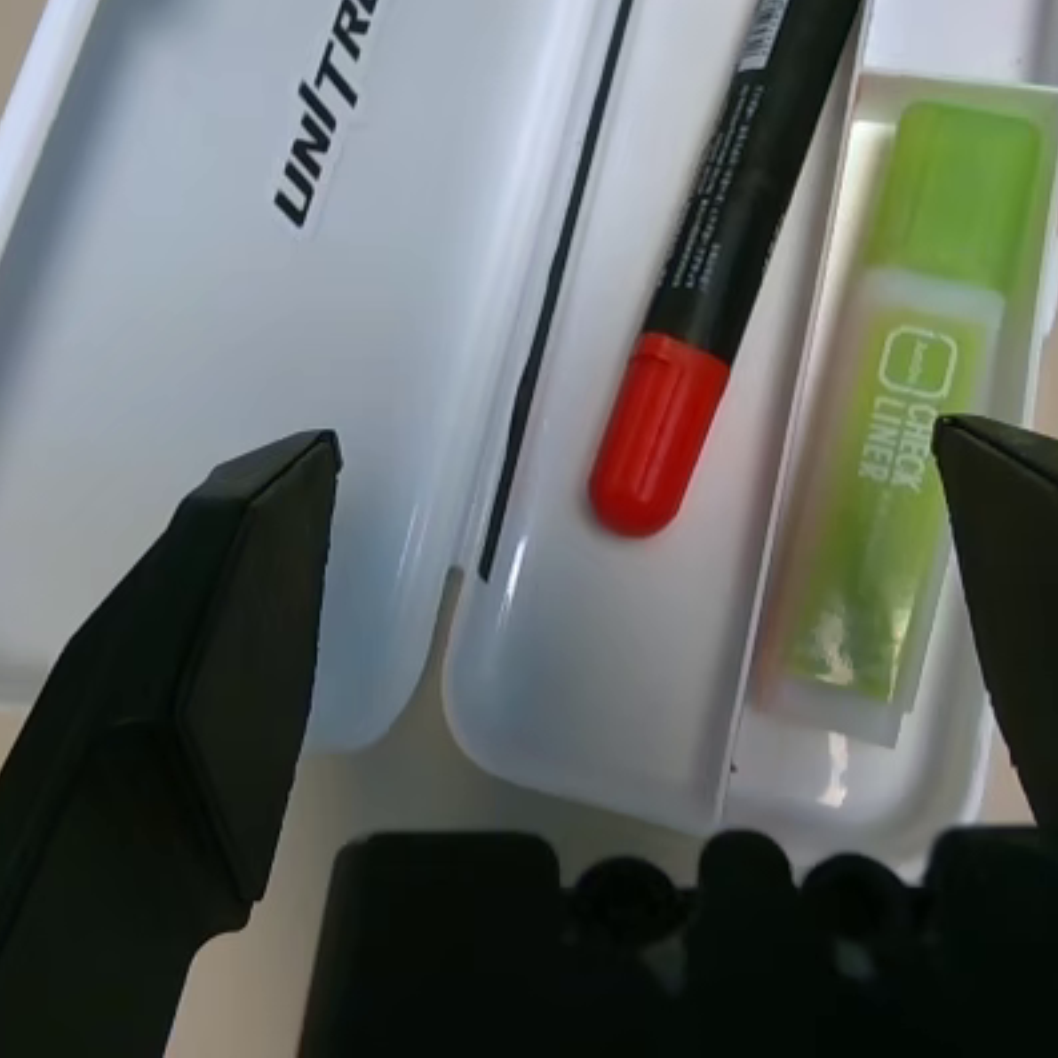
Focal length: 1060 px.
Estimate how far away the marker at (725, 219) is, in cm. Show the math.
Actual size ≈ 1.6 cm
Endpoints: (687, 206), (775, 237)
Apparent size = √((775 - 687)² + (237 - 206)²) = 93 px
Depth = focal length × actual size / apparent size = 1060 × 1.6 / 93 = 18.2 cm
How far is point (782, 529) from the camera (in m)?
0.17
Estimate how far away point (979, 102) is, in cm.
18.2
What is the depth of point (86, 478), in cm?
12.4
